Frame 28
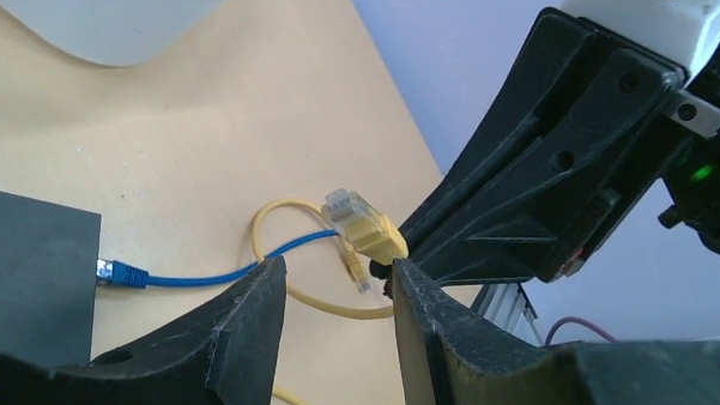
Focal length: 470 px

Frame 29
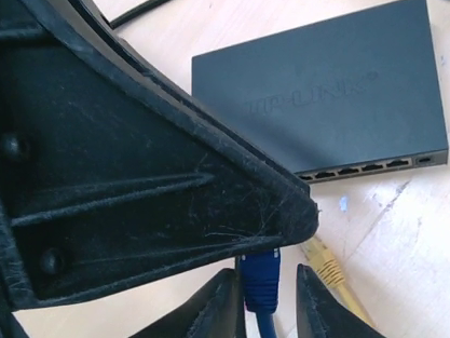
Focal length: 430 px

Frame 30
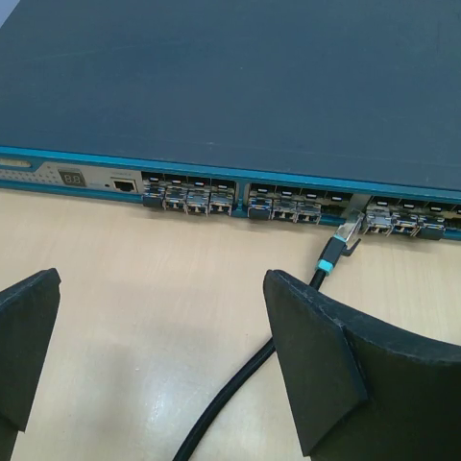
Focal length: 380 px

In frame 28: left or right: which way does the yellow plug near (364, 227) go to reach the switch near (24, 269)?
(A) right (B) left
(B) left
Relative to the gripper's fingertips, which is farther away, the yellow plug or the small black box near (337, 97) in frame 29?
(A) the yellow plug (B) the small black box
(B) the small black box
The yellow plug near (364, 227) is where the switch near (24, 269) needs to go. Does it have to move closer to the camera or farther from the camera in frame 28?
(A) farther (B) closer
(B) closer
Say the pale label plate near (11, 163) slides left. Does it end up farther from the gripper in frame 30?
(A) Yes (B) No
(A) Yes
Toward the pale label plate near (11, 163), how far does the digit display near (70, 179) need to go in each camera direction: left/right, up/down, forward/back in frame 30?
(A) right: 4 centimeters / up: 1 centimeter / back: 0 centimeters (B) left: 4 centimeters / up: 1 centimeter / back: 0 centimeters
(B) left: 4 centimeters / up: 1 centimeter / back: 0 centimeters
